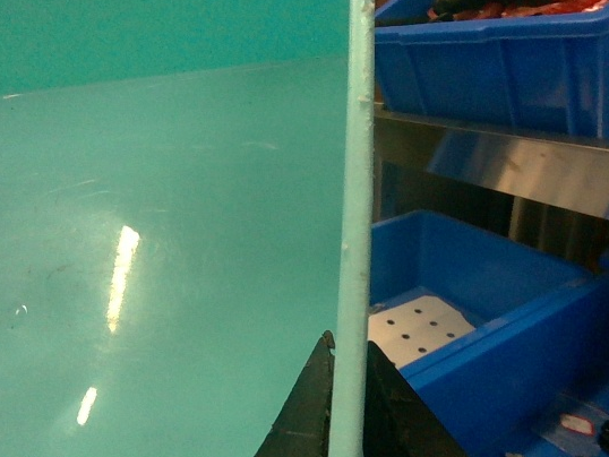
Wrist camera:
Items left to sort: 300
**dist the box at [144, 250] to the surface at [139, 242]?**
approximately 0.4 centimeters

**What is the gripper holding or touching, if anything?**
It seems to be holding the edge of a large, smooth, pale green object.

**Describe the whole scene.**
A large, shiny pale green surface with a raised edge fills the left side of the view, with dark gripper fingers at the bottom. On the right there are blue plastic bins, one lower down with a pale, dotted item inside and one higher up with reddish things in it. A metallic ledge runs between them.

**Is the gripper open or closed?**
The dark fingers look closed around the edge of the pale green object.

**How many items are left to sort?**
300 items

